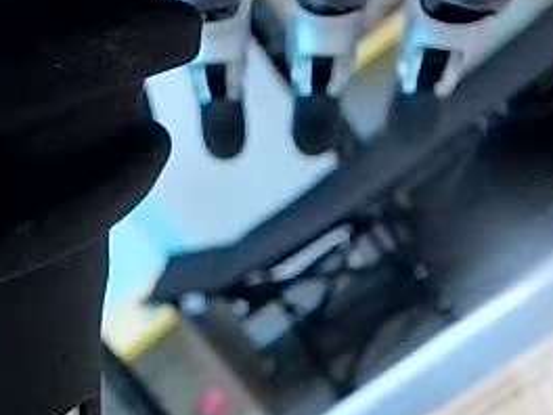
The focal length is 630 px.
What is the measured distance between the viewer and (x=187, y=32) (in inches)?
2.50

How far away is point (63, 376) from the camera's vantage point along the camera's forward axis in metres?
0.069

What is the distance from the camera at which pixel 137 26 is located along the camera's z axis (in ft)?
0.188

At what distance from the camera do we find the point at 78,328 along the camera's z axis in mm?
69

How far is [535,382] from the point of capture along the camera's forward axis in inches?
9.40

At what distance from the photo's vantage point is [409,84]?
16.1cm

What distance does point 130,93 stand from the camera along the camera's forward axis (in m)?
0.063

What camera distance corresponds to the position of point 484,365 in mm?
286

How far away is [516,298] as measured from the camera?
293 millimetres
